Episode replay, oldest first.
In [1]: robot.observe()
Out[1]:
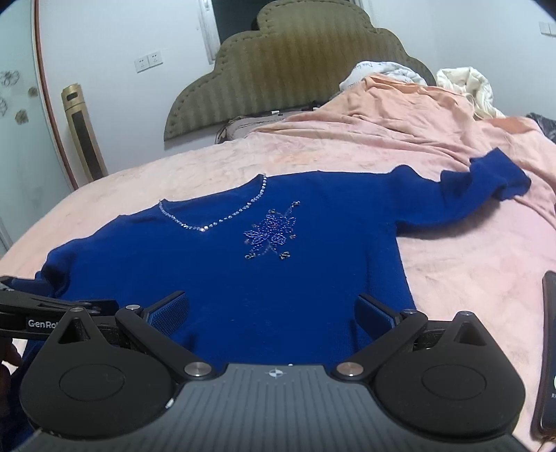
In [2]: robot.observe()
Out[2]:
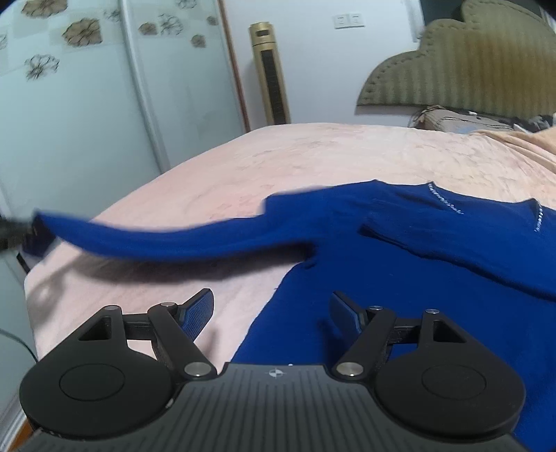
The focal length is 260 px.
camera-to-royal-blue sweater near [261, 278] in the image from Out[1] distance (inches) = 9
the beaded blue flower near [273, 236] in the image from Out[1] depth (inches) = 11
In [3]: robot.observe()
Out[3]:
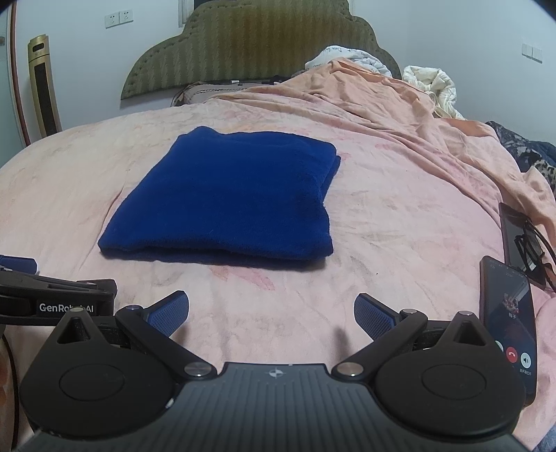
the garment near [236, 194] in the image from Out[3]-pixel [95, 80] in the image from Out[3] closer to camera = garment near [236, 194] in the image from Out[3]
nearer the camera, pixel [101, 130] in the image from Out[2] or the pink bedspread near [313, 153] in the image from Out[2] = pink bedspread near [313, 153] in the image from Out[2]
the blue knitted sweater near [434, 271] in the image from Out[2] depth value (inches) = 8
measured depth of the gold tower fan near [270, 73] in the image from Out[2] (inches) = 49
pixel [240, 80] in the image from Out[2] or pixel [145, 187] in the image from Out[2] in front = pixel [145, 187] in the image from Out[2]
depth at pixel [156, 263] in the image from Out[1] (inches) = 11
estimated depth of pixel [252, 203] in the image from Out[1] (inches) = 14
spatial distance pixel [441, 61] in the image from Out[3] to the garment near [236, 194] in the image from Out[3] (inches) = 90
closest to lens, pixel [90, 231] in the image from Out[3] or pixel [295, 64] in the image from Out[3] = pixel [90, 231] in the image from Out[3]
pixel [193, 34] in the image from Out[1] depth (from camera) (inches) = 48
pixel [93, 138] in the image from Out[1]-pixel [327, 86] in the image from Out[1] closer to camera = pixel [93, 138] in the image from Out[1]
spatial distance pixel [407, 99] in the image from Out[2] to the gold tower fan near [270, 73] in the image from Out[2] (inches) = 32
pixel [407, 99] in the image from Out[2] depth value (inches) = 48
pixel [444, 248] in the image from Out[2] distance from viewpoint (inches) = 9
